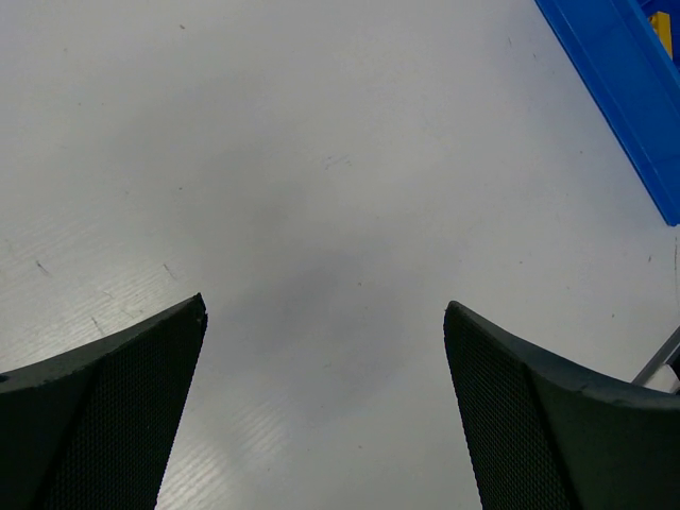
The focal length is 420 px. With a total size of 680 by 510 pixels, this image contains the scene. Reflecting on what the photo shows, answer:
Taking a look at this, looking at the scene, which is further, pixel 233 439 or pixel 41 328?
pixel 233 439

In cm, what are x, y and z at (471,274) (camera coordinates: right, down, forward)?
(13.3, 1.7, 41.6)

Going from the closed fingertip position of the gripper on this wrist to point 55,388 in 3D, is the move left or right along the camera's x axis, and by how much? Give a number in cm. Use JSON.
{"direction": "left", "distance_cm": 4.4}

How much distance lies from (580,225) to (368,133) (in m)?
0.270

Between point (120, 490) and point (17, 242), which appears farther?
point (17, 242)

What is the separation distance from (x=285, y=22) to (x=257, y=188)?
0.161 m

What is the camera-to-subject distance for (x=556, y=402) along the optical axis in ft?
0.234

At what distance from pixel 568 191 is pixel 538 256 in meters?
0.091

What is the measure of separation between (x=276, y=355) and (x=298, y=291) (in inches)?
2.21

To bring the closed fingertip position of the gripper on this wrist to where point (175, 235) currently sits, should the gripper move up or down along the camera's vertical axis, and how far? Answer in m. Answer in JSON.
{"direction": "up", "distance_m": 0.036}

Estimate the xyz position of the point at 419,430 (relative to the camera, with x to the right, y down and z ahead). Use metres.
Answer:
(0.074, 0.159, 0.380)

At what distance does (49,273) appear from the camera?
0.302 m

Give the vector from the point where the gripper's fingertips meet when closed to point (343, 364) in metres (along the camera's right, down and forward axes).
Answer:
(0.010, 0.076, 0.216)

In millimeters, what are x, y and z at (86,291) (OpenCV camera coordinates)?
(-189, 26, 309)

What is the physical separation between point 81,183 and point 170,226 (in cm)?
7.2

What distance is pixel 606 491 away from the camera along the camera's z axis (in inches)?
2.45

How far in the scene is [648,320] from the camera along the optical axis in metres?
0.487

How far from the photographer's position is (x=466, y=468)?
392 mm

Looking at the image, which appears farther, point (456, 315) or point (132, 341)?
point (456, 315)

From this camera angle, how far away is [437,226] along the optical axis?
1.341 feet

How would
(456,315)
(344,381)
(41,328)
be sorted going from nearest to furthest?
(456,315), (41,328), (344,381)

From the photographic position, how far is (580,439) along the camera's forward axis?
64mm

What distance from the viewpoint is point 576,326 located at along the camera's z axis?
451mm

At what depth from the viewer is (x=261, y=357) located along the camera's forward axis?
1.127 feet

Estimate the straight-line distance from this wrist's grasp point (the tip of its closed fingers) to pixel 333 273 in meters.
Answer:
0.221

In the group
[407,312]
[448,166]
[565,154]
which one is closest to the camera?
[407,312]

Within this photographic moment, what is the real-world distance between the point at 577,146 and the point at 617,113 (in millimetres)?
63
